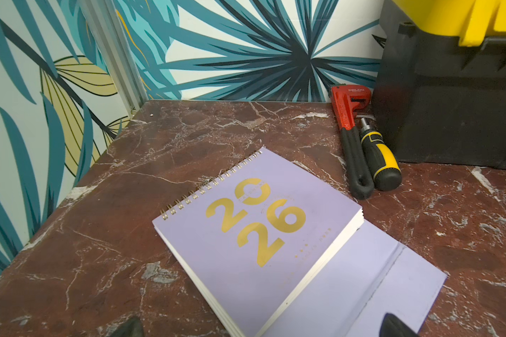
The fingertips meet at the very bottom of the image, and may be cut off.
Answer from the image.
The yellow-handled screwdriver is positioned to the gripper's right.
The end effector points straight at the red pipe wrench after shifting 12.0 centimeters right and 1.6 centimeters up.
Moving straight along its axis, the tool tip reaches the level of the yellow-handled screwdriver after 18.0 centimeters.
